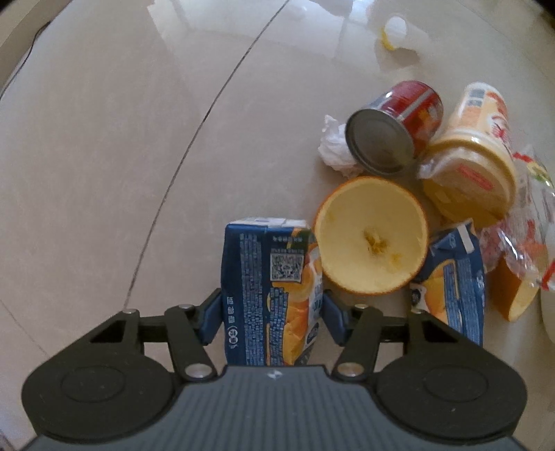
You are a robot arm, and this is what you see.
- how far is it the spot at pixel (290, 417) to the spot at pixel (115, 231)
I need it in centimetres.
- About 20.2 centimetres.
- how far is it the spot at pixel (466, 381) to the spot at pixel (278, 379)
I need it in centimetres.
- About 5.1 centimetres.
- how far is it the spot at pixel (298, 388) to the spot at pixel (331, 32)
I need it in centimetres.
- About 30.7 centimetres.
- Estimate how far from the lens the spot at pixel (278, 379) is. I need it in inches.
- About 2.3 inches.
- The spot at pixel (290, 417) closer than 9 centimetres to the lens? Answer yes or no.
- Yes.
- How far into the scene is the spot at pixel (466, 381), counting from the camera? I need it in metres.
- About 0.045 metres.
